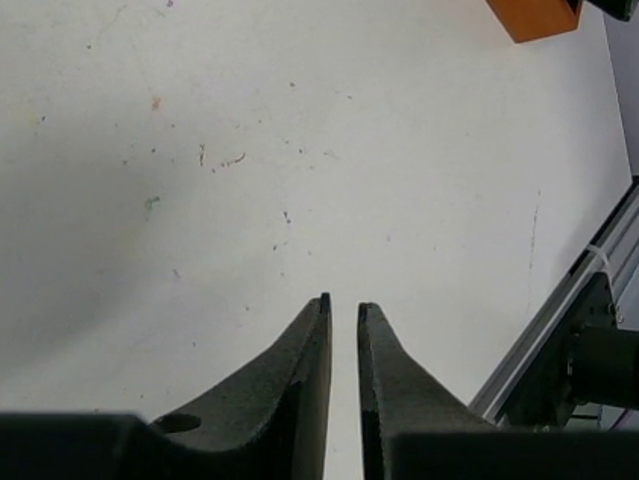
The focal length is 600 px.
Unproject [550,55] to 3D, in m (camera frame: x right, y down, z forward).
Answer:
(0.193, -0.154, 0.481)

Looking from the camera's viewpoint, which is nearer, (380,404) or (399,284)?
(380,404)

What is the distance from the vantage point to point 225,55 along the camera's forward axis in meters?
0.26

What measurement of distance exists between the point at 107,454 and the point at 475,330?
387 millimetres

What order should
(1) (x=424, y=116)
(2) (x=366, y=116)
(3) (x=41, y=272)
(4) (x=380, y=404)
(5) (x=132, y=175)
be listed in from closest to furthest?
(4) (x=380, y=404)
(3) (x=41, y=272)
(5) (x=132, y=175)
(2) (x=366, y=116)
(1) (x=424, y=116)

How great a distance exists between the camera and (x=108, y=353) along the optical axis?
8.83 inches

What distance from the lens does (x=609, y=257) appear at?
0.57 meters

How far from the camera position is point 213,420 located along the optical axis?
0.08 meters

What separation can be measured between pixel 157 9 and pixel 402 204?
0.557 ft

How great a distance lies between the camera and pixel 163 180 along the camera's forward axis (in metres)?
0.24

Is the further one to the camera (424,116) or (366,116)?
(424,116)

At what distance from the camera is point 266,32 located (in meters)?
0.28

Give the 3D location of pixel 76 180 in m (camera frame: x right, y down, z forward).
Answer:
(-0.086, -0.021, 0.217)

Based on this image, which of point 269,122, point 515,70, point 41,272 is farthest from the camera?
point 515,70

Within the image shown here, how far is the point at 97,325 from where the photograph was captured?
8.73 inches

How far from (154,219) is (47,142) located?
47mm

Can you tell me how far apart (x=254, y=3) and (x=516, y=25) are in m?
0.23

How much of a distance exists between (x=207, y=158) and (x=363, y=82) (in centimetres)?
11.1

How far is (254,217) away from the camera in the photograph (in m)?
0.27

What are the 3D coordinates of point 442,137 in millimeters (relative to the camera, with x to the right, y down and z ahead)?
(79, -65, 374)

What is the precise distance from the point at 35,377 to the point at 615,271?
1.788ft

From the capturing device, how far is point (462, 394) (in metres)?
0.39

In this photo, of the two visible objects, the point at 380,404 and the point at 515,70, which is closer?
the point at 380,404
